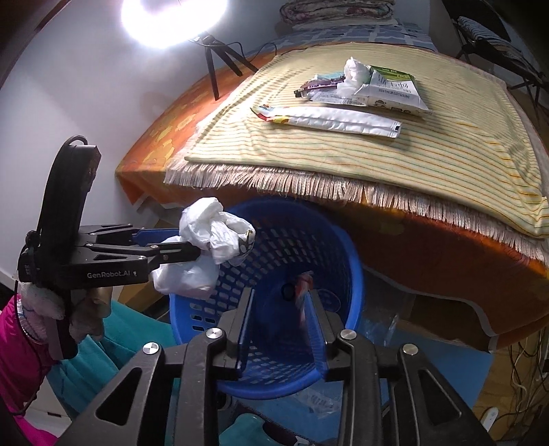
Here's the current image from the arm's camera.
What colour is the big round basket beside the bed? The basket is blue.
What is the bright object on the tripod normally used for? Lighting up a space
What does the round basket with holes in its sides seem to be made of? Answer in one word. Plastic
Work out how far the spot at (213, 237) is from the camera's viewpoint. 0.172 m
